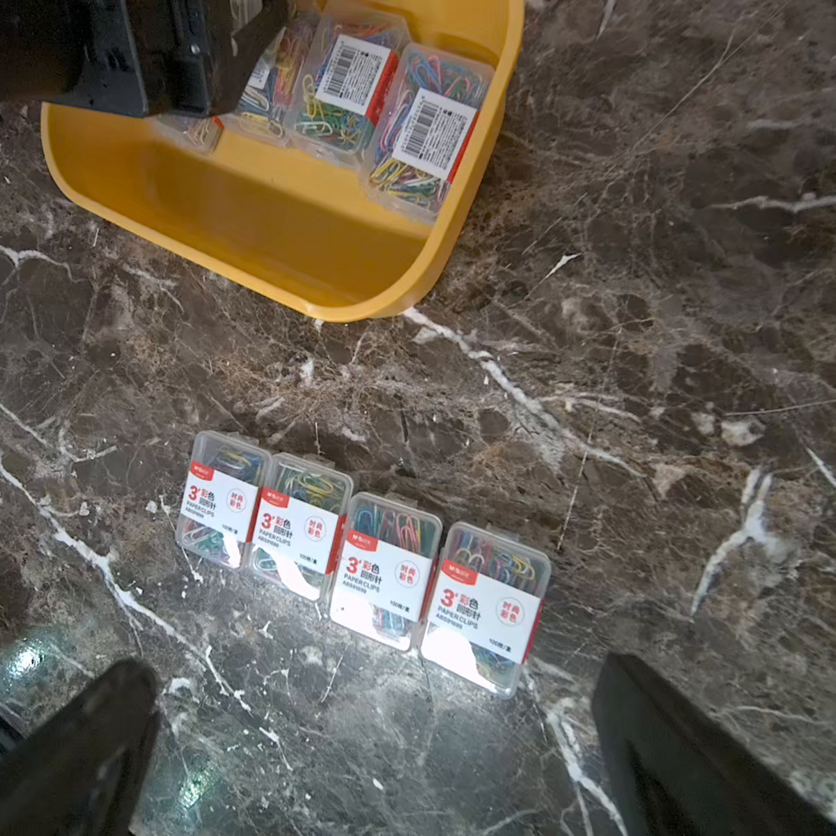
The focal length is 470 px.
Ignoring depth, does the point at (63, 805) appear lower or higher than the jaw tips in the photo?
lower
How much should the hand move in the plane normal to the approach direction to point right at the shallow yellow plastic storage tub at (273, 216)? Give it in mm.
65 left and 62 up
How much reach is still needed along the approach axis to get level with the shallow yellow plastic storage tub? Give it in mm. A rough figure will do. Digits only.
244
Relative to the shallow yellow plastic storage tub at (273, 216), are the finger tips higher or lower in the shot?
lower
